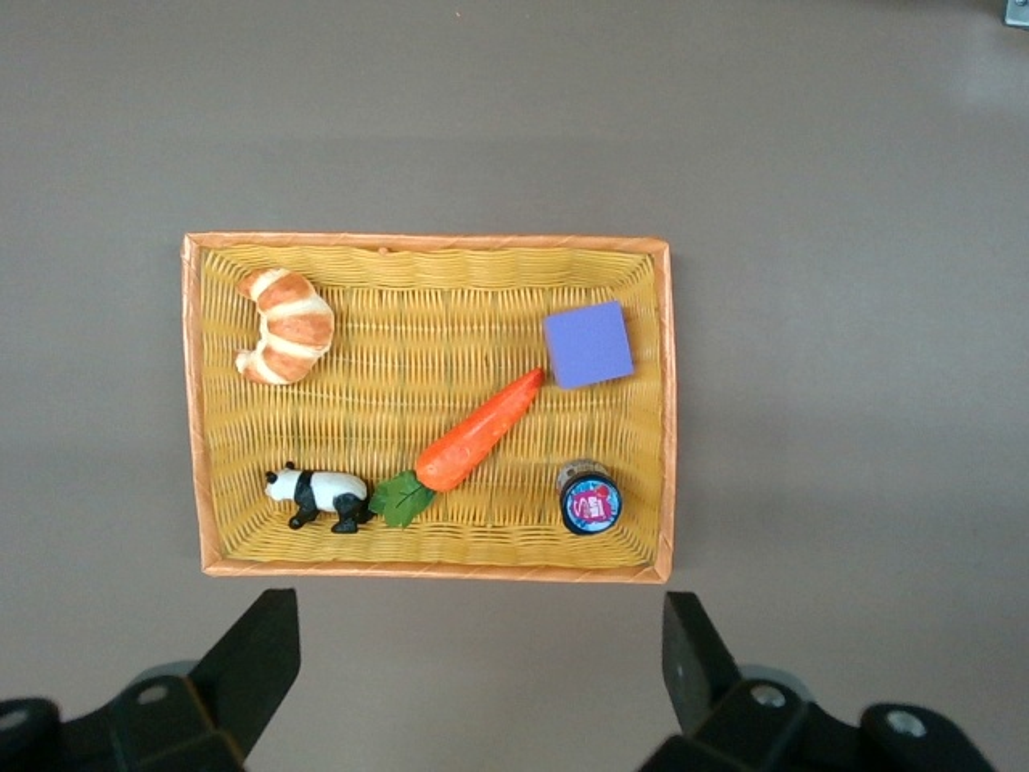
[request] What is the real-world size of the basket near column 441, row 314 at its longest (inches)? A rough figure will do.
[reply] 16
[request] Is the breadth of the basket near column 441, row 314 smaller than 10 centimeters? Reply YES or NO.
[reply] NO
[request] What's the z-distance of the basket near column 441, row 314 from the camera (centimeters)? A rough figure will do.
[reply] 56
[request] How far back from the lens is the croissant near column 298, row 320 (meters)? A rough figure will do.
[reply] 0.52
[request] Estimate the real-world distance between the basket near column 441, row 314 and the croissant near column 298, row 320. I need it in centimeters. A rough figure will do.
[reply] 12
